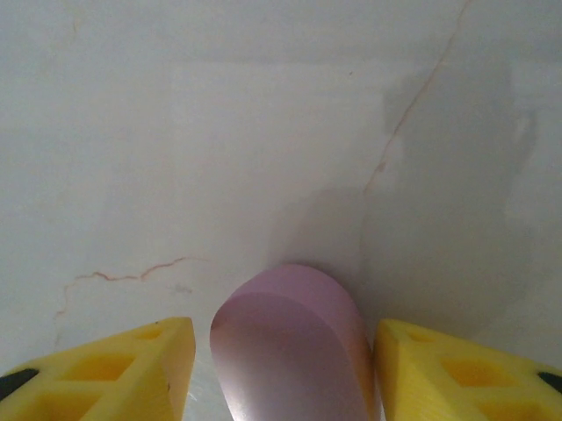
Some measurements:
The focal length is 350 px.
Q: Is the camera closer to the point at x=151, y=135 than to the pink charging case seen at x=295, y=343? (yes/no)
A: No.
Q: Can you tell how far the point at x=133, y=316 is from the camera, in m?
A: 0.139
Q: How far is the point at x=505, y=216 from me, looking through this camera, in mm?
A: 80
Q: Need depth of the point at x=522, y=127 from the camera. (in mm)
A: 74
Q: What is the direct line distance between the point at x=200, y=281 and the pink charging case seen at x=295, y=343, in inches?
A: 2.0
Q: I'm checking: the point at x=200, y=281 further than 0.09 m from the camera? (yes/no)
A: Yes.
